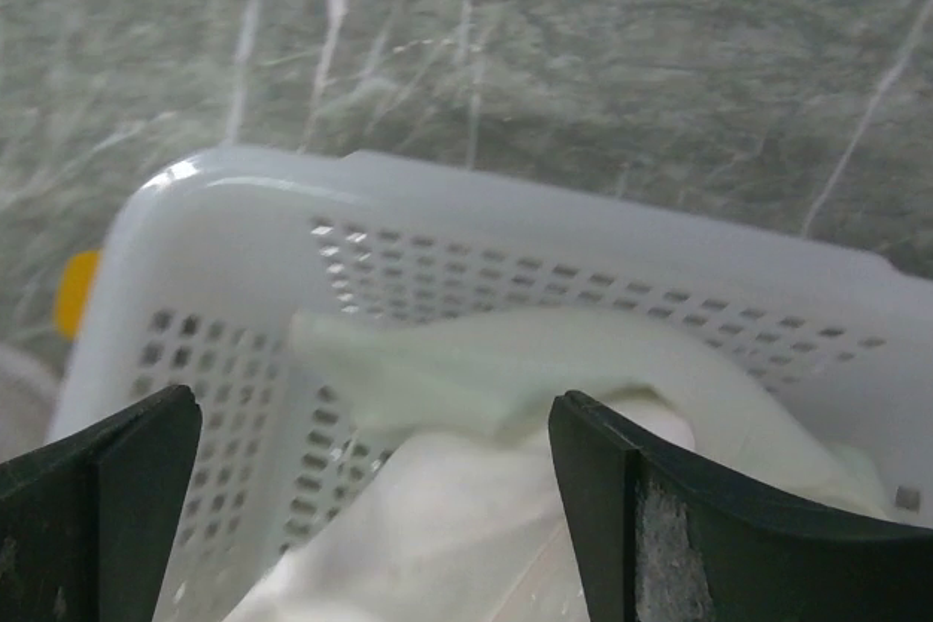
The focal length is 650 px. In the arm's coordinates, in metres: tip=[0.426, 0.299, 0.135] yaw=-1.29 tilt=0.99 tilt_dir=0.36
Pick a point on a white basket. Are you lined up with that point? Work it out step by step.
White basket: at (261, 234)
Going straight down, the gripper lands at: (420, 404)
Offset right in the image ≈ -0.040 m
Offset up in the image ≈ 0.051 m
Image right, in the arm's axes = (cos(yaw), sin(yaw)) = (cos(-1.29), sin(-1.29)) = (0.277, -0.961)
Image up, in the arm's axes = (-sin(yaw), cos(yaw)) = (0.961, 0.277)
Move = offset right × image right + offset up × image up = -0.040 × (0.277, -0.961) + 0.051 × (0.961, 0.277) = (0.038, 0.053) m
Target = tip + move = (0.426, 0.299) + (0.038, 0.053) = (0.464, 0.352) m
Length of the move = √(0.038² + 0.053²) = 0.065 m
Lined up (within 0.02 m)? 0.065 ≥ 0.02, so no
